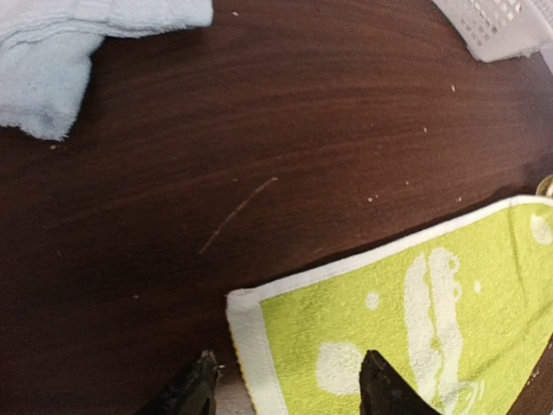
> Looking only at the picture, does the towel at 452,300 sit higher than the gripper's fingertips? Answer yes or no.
Yes.
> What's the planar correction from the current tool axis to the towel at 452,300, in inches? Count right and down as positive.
(4.4, 1.4)
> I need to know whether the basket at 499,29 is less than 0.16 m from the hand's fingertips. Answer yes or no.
No.
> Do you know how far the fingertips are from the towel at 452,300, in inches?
5.4
